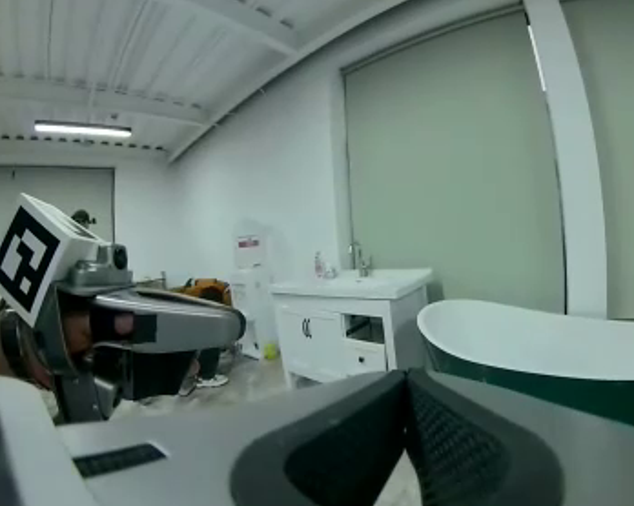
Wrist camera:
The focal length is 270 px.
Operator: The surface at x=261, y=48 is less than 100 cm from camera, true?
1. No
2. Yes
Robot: 1. No
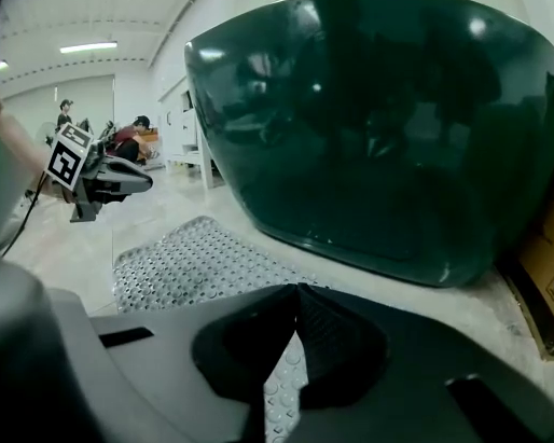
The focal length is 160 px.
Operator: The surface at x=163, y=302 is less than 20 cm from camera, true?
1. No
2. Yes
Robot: 1. No
